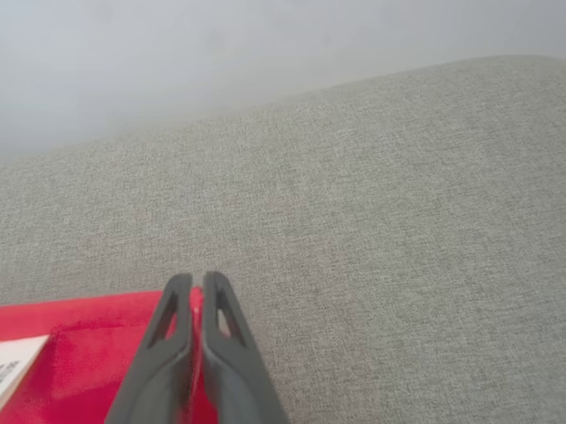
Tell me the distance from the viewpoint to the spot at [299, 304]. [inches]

6.5 in

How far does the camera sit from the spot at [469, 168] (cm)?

21.7 cm

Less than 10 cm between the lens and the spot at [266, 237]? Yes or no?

no

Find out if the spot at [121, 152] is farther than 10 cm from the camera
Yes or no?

yes

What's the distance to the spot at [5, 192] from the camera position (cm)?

18.6 cm

